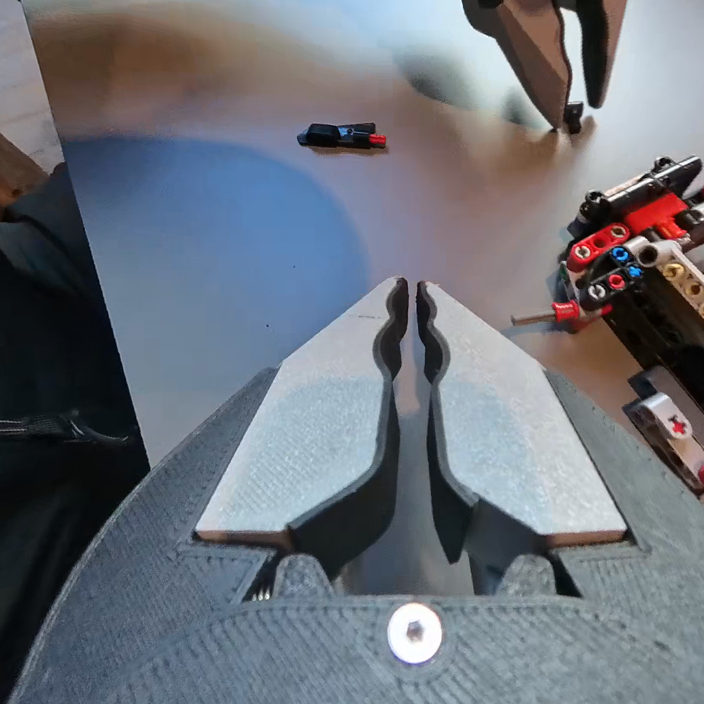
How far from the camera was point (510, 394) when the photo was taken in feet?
0.284

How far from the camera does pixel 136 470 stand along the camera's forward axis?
0.845 ft

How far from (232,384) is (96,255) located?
96mm

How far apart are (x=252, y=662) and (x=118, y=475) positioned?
226 millimetres

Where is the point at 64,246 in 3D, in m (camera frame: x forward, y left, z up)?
(0.372, 0.215, 0.082)

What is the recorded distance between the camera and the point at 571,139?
19.4cm

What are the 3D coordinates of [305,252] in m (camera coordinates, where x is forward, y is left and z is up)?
(0.199, 0.019, 0.044)

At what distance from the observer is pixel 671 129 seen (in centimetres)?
18.6

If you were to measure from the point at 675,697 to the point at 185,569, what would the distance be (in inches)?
2.33

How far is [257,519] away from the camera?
70 millimetres

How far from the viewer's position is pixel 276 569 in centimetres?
6.4

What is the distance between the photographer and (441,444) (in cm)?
7.8

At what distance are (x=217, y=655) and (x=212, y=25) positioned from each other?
322 millimetres

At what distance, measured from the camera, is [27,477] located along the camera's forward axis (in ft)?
0.699

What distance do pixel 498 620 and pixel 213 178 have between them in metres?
0.225

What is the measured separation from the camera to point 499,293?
0.572 ft

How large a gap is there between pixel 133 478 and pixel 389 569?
165 millimetres

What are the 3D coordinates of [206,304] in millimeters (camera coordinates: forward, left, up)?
(199, 59, 21)
